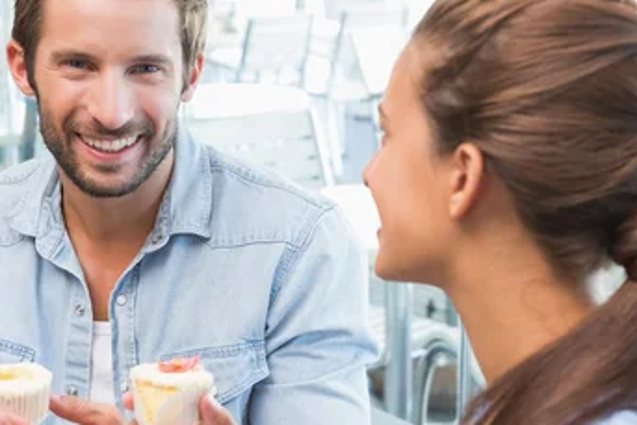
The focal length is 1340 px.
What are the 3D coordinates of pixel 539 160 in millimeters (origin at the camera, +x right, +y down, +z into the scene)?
(180, -42, 1092)

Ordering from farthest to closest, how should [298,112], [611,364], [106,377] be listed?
[298,112], [106,377], [611,364]

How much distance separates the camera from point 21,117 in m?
4.86

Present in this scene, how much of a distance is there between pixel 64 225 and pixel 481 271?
79 centimetres

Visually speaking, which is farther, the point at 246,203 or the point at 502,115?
the point at 246,203

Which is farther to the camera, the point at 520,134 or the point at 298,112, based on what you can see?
the point at 298,112

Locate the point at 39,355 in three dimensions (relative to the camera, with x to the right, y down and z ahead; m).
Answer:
(-0.36, 0.19, 1.74)

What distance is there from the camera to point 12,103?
486 centimetres

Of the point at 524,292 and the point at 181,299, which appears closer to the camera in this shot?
the point at 524,292

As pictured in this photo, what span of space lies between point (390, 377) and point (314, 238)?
6.02ft

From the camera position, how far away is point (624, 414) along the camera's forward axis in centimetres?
103

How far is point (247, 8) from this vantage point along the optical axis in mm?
3646

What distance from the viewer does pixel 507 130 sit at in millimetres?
1103

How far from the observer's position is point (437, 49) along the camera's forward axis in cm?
118

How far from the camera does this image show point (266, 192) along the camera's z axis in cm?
182

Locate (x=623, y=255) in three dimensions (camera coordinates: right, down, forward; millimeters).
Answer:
(254, 36, 1120)

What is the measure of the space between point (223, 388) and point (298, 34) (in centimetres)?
195

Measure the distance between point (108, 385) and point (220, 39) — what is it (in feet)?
6.83

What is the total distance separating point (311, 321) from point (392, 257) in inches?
19.7

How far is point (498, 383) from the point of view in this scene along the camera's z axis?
44.5 inches

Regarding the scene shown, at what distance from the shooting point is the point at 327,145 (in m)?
3.51

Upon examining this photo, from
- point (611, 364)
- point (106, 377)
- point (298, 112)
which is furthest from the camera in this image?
point (298, 112)

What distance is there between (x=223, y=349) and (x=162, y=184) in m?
0.25
